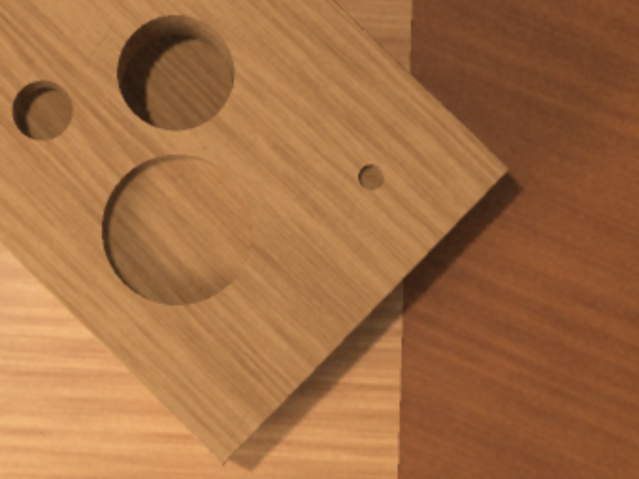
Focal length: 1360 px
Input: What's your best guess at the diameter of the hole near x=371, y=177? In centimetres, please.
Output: 0.9cm
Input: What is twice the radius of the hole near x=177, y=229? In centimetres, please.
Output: 5.4cm
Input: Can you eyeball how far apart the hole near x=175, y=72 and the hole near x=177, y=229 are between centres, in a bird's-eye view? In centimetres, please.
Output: 5.7cm
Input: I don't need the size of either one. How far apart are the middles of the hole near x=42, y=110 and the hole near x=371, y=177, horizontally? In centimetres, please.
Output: 12.1cm
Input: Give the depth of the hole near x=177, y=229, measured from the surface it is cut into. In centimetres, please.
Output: 0.9cm
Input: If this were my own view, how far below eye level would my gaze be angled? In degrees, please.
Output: 84°
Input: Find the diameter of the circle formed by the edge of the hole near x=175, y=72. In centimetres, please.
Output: 4.3cm
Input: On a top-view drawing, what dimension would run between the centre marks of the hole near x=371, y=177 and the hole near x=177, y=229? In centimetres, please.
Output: 7.2cm
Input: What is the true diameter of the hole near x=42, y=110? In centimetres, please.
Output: 2.2cm
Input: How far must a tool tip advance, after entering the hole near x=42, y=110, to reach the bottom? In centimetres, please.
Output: 1.5cm
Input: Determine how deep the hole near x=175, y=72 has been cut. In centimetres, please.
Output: 3.4cm
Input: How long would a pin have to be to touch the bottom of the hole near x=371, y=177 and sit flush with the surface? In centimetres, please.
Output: 0.5cm
